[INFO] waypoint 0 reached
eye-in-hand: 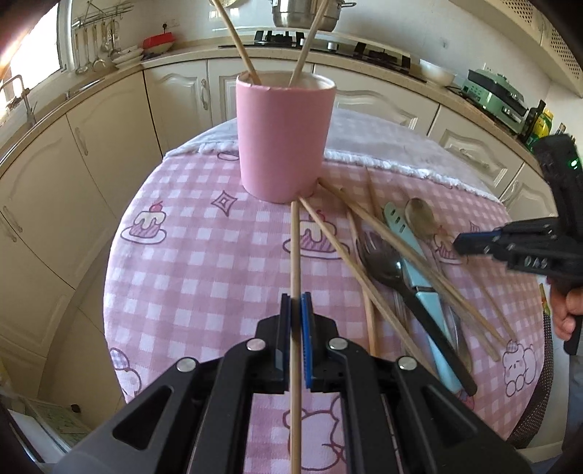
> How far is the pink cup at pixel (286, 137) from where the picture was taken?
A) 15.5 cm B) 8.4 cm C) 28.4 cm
A
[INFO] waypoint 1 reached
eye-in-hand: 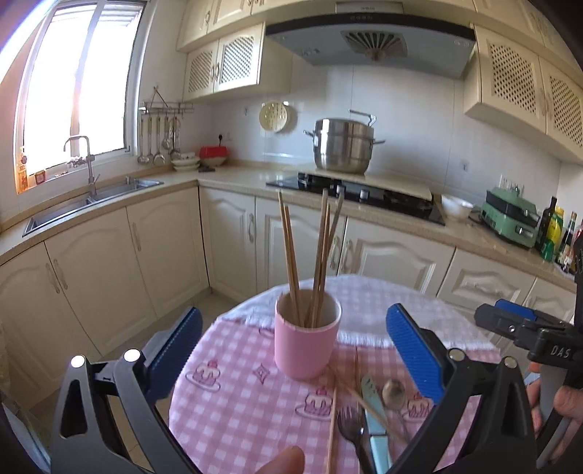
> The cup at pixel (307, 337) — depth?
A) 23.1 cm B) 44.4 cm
A
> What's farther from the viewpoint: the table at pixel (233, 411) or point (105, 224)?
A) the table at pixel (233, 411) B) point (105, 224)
B
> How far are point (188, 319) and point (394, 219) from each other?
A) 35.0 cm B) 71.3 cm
B
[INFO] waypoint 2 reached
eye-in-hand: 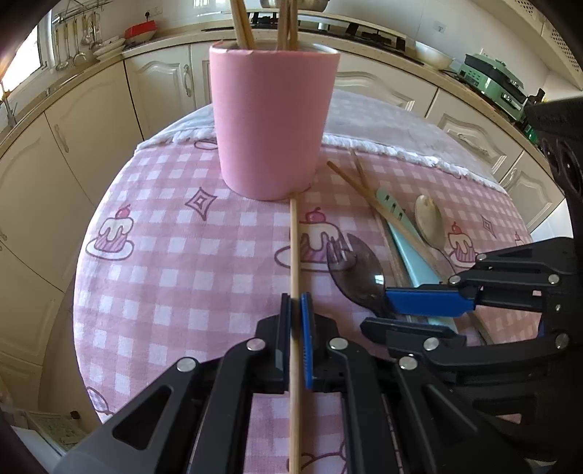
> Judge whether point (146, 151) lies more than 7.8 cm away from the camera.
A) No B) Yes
B
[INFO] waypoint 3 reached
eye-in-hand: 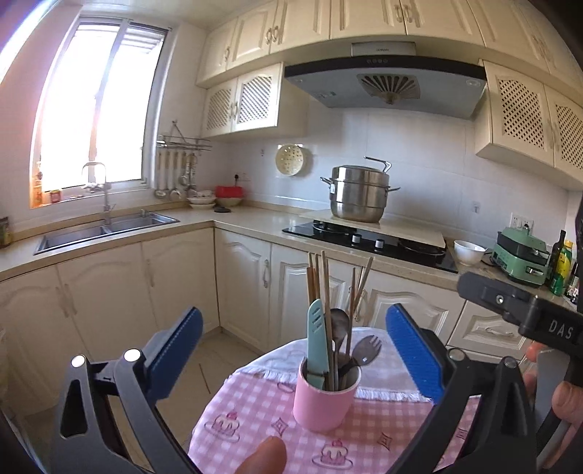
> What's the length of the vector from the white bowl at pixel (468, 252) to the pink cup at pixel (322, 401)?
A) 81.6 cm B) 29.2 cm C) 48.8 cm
A
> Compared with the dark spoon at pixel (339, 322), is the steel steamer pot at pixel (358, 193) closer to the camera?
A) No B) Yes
A
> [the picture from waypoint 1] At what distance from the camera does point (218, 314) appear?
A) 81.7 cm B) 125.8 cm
B
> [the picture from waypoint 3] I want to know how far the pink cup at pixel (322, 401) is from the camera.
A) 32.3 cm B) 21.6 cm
B
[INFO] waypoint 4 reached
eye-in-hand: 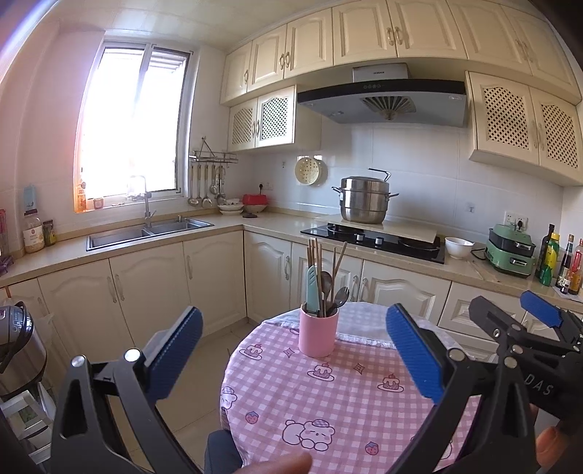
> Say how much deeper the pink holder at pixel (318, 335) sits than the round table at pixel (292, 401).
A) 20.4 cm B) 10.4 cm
B
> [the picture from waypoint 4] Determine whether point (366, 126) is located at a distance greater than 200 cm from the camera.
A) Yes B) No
B
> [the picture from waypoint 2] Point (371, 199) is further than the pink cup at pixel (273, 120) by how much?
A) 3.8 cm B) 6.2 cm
B
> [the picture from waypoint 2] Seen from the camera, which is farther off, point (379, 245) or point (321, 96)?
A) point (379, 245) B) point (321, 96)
A
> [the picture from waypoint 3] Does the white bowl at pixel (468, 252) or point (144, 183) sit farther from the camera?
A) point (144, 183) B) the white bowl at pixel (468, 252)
A
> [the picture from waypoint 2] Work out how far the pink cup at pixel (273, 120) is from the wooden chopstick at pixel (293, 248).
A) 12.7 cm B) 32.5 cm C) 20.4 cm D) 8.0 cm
D
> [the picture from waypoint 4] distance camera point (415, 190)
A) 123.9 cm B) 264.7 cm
A
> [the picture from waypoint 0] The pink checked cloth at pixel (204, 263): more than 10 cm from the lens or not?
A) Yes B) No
A
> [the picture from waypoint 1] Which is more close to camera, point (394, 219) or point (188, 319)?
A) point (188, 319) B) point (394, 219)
A
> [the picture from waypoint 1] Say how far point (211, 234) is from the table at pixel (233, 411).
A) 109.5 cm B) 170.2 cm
A
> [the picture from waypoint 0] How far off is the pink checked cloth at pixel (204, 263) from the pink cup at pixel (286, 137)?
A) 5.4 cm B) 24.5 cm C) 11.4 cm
C
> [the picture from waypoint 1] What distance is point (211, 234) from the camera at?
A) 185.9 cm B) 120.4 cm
B
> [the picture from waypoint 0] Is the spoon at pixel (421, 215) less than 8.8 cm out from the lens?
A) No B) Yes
A
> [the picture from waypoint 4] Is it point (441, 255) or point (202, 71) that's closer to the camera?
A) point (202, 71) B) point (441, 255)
B
